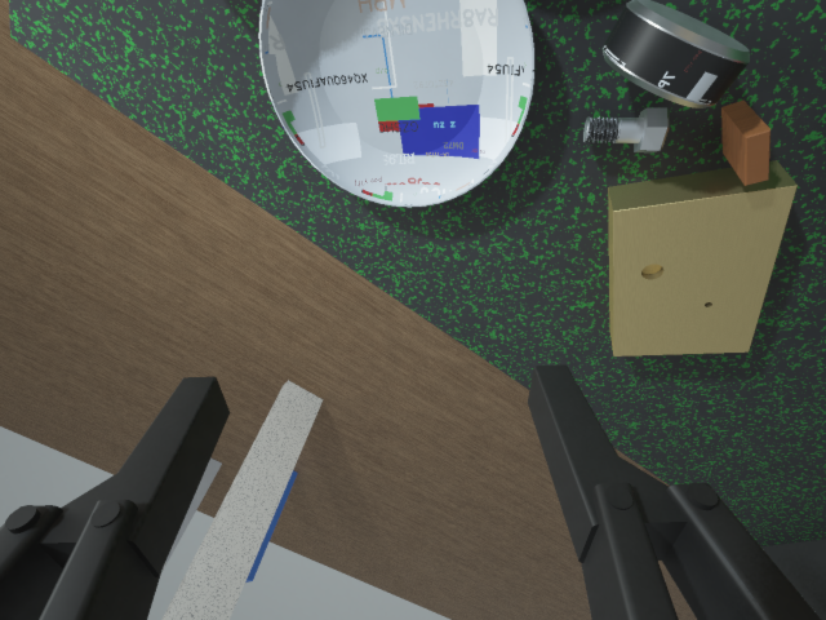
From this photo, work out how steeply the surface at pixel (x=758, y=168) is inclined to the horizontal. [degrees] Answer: 0 deg
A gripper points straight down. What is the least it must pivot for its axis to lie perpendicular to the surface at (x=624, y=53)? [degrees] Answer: 56 deg
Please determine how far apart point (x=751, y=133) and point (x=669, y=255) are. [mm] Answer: 117 mm
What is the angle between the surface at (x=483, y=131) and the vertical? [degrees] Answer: 66 deg
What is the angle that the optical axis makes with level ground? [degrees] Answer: 44 deg
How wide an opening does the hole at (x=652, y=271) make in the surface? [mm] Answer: 19 mm
